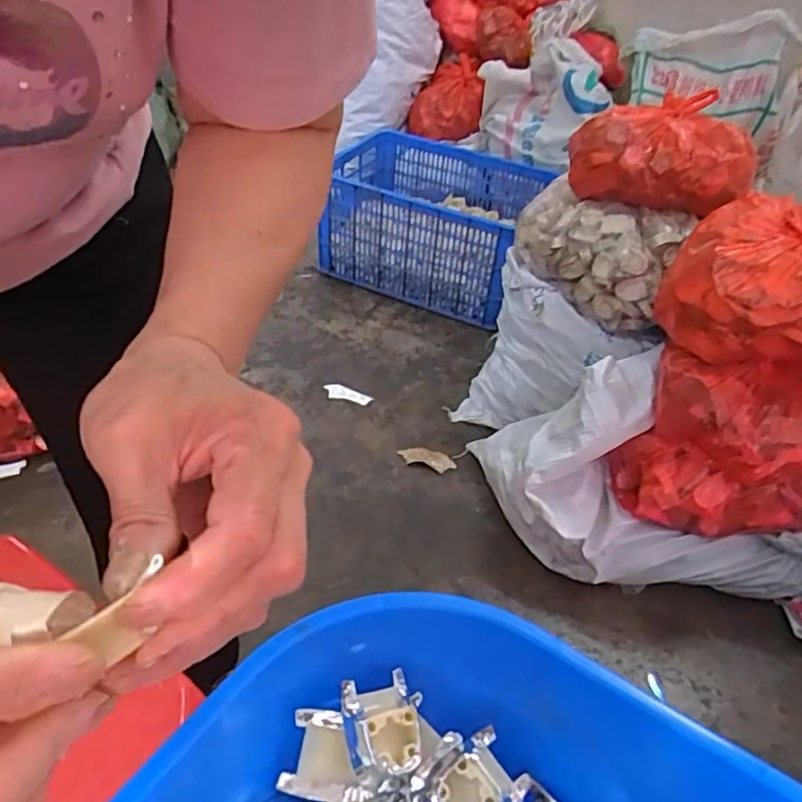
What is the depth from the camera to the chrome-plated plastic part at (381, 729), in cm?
32.4
